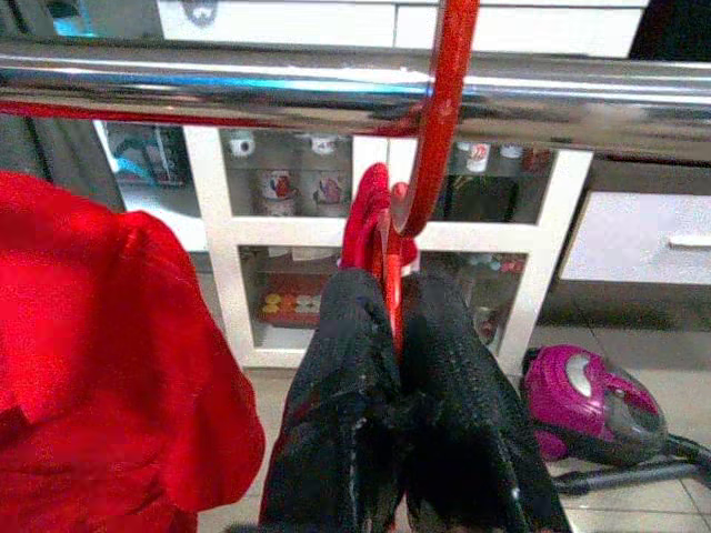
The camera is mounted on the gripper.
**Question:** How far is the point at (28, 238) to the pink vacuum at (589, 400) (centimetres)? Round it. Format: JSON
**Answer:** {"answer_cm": 91}

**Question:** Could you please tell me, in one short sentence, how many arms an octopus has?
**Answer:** An octopus has eight arms.

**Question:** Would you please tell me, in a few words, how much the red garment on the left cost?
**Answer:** Sorry, I can't tell its price.

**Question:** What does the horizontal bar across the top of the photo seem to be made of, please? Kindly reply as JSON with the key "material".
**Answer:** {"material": "metal"}

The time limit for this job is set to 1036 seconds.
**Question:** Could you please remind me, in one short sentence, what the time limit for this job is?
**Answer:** The time limit for this job is 1036 seconds.

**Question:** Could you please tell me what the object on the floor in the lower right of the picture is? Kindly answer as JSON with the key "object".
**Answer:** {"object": "vacuum cleaner"}

